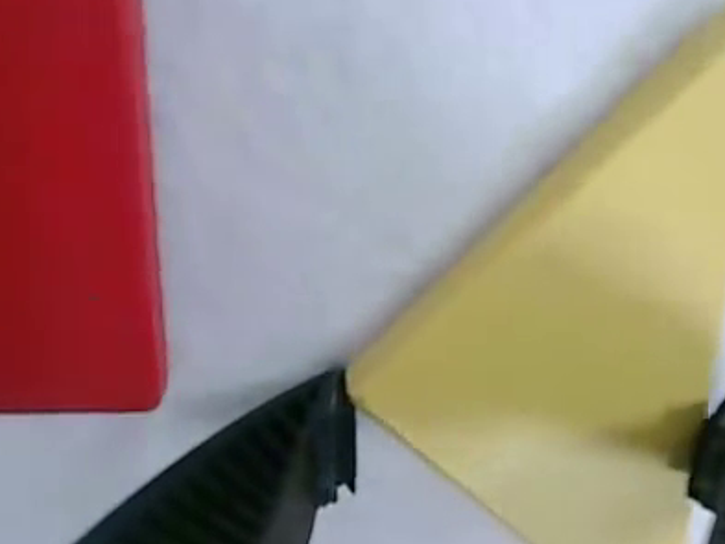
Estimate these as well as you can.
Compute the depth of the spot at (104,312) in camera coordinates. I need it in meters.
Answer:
0.117 m
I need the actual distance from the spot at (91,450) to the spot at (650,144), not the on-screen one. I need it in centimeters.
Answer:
9.3 cm
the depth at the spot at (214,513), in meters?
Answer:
0.098 m
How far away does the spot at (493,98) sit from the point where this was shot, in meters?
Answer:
0.114 m
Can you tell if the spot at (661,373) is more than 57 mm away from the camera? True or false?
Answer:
true
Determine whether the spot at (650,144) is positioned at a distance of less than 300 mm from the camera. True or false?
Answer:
true
